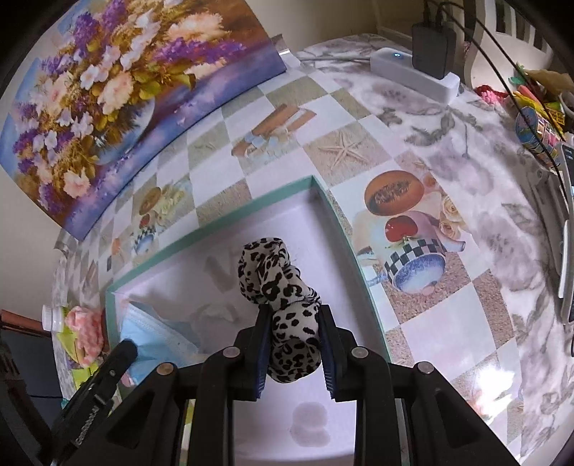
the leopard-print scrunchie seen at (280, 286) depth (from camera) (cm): 10.8
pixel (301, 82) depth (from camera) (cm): 23.3
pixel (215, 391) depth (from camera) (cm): 5.6
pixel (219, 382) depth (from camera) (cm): 6.0
